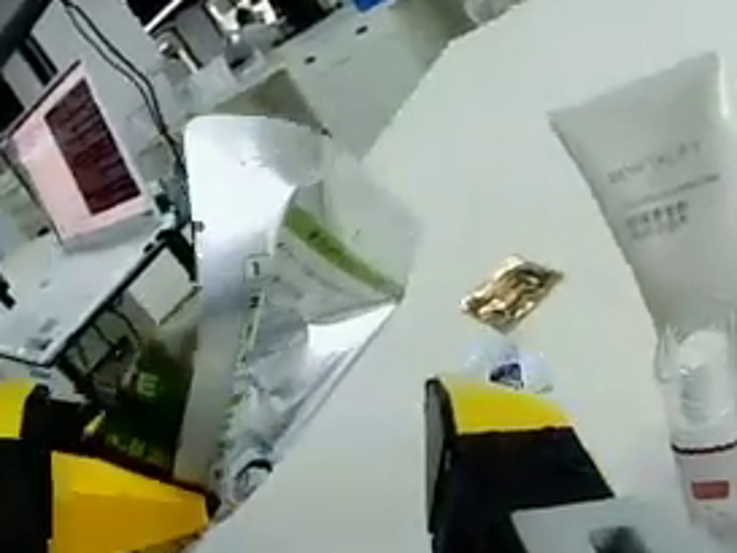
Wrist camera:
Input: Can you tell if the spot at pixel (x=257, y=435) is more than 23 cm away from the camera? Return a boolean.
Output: false
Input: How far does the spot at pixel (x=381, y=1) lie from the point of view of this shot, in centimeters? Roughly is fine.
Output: 268
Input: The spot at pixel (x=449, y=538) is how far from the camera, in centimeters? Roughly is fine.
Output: 8
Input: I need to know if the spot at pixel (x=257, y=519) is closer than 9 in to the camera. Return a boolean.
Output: false
